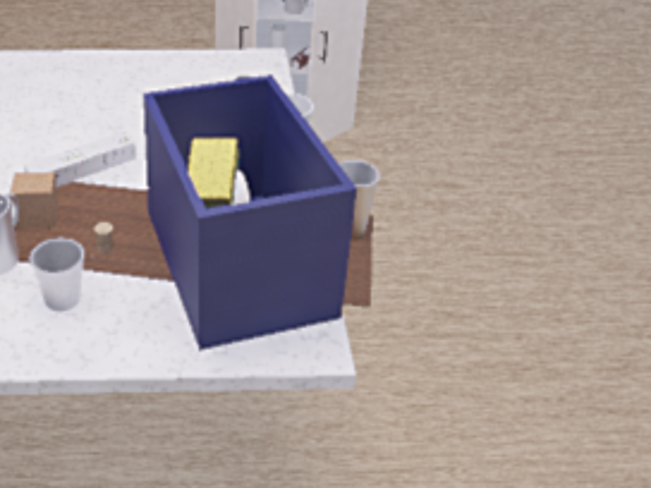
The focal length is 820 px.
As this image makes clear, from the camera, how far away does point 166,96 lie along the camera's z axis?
1.153 m

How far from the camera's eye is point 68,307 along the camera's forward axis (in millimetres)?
1110

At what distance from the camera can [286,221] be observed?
99.9 cm

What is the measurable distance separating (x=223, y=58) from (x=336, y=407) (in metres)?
0.973

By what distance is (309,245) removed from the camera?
40.98 inches

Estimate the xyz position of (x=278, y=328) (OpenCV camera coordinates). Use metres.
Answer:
(-0.063, 0.110, 1.116)

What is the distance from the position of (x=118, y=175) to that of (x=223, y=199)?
0.337 m

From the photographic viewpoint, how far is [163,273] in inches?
46.68

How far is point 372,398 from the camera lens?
2240mm

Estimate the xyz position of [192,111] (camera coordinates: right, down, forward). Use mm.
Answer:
(-194, -194, 1187)

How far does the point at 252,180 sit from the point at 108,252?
0.258 m

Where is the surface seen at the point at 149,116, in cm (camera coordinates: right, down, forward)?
(-24.6, -17.7, 112.4)

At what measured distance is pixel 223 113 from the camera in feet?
3.974

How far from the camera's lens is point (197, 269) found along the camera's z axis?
100.0 cm

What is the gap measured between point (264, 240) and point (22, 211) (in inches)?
17.16

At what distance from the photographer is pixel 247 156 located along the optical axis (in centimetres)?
128.1
